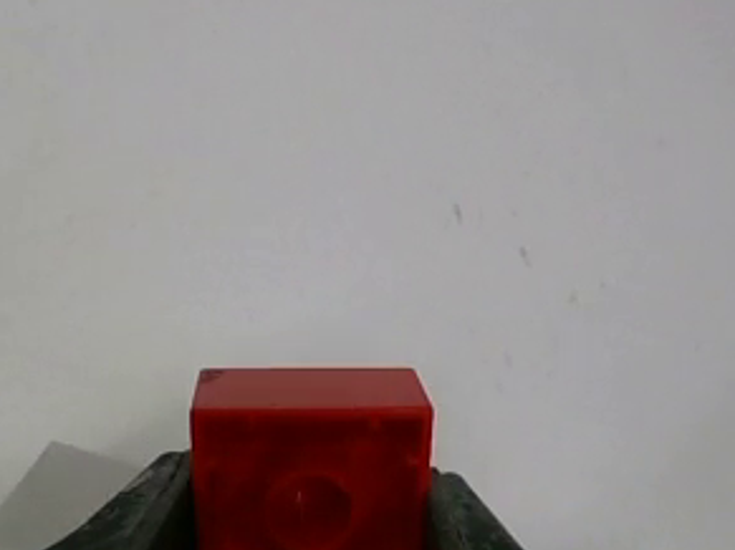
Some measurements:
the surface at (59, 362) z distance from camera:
327 mm.
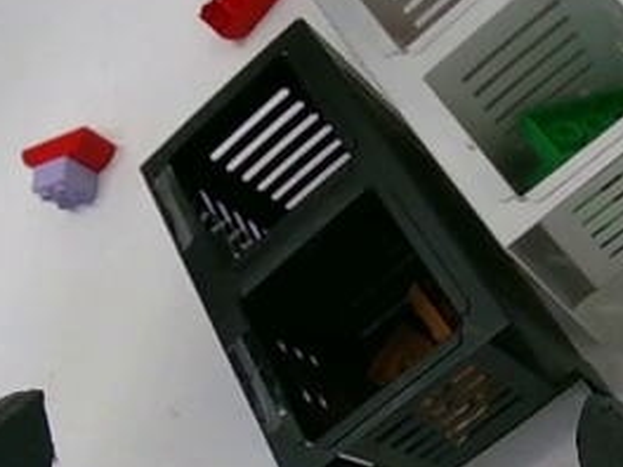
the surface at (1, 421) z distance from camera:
131 mm.
